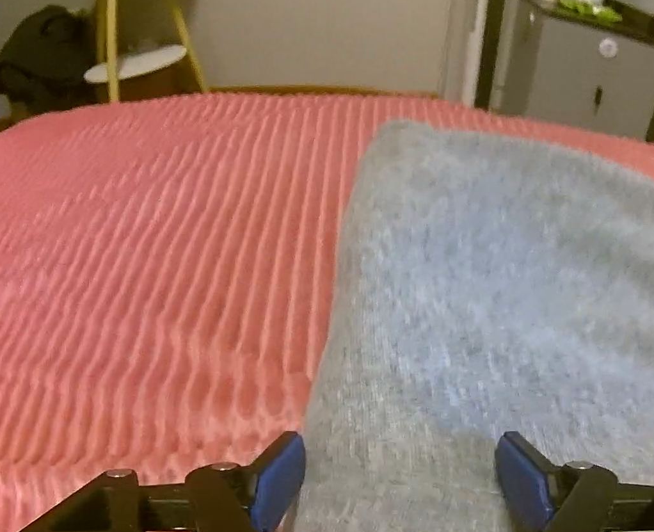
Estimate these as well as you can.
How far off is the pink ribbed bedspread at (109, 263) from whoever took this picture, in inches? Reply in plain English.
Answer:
Seen from the camera, the pink ribbed bedspread at (109, 263) lies at a depth of 11.9 in.
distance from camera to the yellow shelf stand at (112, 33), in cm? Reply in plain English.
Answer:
The yellow shelf stand at (112, 33) lies at roughly 130.8 cm from the camera.
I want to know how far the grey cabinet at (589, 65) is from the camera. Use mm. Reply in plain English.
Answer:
The distance from the camera to the grey cabinet at (589, 65) is 1196 mm.
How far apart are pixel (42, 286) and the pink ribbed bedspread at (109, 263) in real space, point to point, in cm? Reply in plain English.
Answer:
A straight line from pixel (42, 286) to the pink ribbed bedspread at (109, 263) would be 5.2 cm long.
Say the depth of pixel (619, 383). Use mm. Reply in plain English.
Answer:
The camera sees pixel (619, 383) at a depth of 150 mm.
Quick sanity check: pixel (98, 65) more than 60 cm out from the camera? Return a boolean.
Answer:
True
